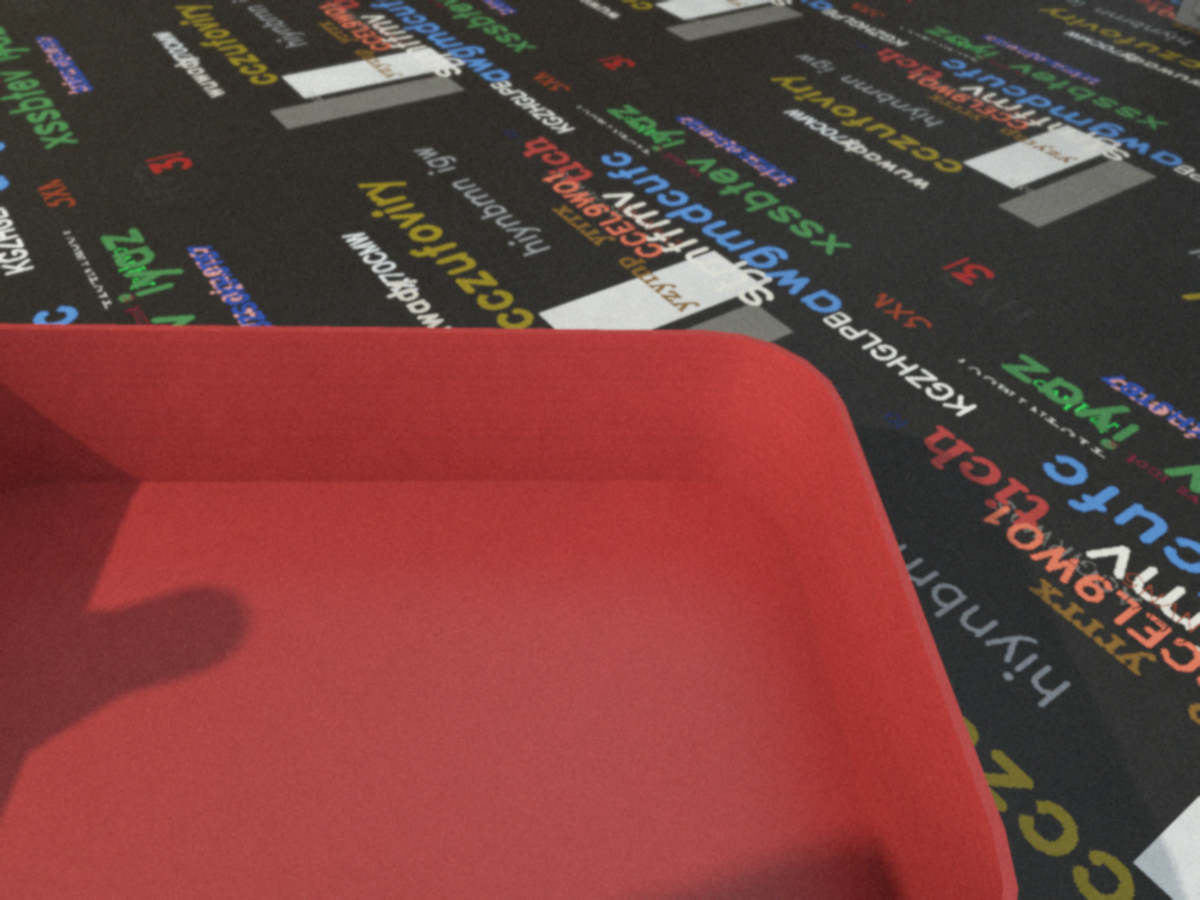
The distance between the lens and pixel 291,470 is 33.7 cm.
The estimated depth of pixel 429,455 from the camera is 33.6 cm.
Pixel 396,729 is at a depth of 27.2 cm.
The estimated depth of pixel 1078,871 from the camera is 25.6 cm.
